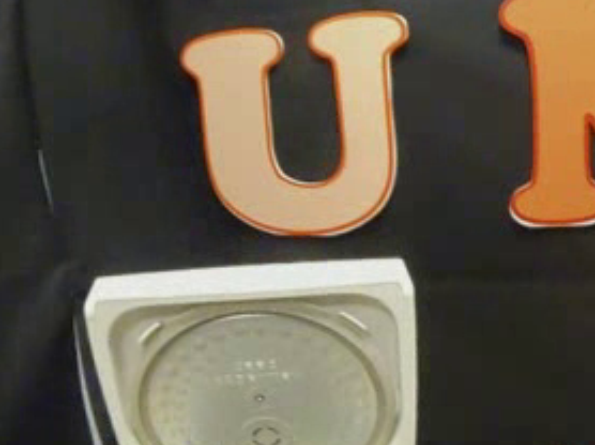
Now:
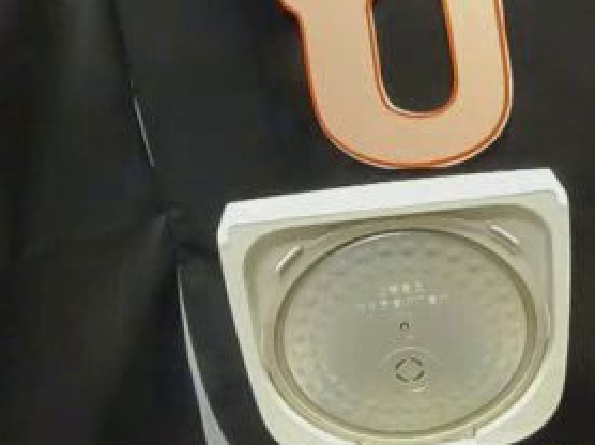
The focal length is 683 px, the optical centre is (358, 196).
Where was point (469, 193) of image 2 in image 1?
[319, 282]
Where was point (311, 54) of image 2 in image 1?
[208, 120]
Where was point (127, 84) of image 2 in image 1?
[31, 134]
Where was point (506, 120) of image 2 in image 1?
[389, 194]
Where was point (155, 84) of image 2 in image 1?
[58, 136]
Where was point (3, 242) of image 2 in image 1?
out of view
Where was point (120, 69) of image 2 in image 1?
[26, 119]
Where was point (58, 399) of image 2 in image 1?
out of view
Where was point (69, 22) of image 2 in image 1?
out of view
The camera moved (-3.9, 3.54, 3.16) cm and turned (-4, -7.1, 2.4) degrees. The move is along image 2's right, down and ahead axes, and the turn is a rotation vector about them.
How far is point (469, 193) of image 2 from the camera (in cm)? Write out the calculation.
Same point in image 1: (319, 282)
Lens distortion: too large to triangulate
Estimated depth ≈ 42.9 cm
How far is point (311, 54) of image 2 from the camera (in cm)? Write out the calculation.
Same point in image 1: (208, 120)
Lens distortion: too large to triangulate
Estimated depth ≈ 93.6 cm
